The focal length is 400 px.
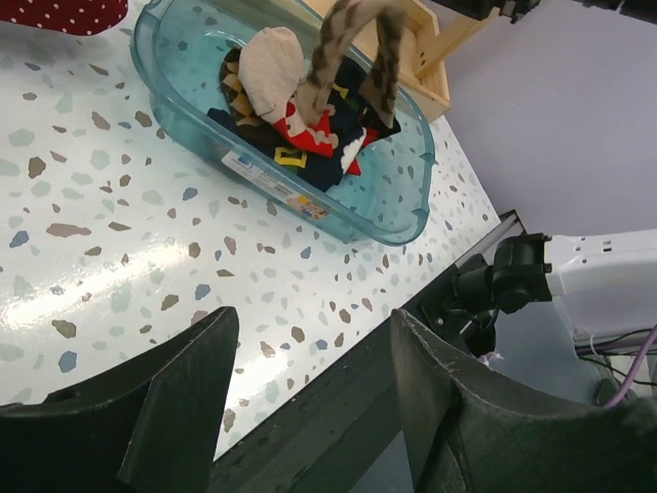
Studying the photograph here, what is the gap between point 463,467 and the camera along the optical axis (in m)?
0.069

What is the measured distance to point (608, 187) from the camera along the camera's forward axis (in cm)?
68.9

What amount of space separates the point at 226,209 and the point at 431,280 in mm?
325

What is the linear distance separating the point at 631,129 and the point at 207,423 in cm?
77.3

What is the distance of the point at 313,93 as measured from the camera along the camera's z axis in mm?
425

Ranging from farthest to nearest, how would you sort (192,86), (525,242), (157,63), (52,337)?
(525,242) > (192,86) > (157,63) > (52,337)

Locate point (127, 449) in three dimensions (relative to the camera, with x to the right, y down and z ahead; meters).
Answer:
(-0.036, 0.035, 0.069)

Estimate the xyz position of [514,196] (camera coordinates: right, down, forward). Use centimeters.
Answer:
(36.2, -10.7, 80.2)

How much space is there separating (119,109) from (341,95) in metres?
0.247

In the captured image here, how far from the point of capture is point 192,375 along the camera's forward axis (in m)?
0.100

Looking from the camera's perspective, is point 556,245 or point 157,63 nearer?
point 157,63

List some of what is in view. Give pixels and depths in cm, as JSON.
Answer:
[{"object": "brown argyle sock", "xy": [339, 52], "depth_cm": 37.8}]

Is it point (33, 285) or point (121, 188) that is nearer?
point (33, 285)

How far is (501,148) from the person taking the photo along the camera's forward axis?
783 millimetres

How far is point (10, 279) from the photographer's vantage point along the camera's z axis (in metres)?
0.302

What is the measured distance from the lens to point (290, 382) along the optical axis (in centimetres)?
41.3

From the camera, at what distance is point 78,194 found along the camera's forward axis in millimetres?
348

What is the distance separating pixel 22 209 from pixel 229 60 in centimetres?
28.3
